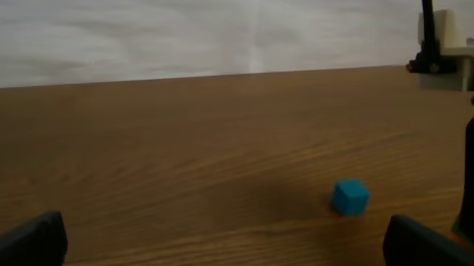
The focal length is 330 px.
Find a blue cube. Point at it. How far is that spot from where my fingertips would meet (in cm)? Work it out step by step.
Where the fingertips would meet: pixel (221, 235), depth ≈ 9.6 cm
Blue cube: pixel (349, 195), depth ≈ 34.4 cm
Ahead = object depth - fingertip depth = 34.4 - 9.6 = 24.8 cm
Right of the fingertips ≈ 13.4 cm
Down from the fingertips ≈ 5.1 cm
Total distance = √(ahead² + right² + down²) = √(24.8² + 13.4² + 5.1²) = 28.6 cm
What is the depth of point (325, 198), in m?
0.373
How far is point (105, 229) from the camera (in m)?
0.319
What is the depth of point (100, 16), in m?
0.564
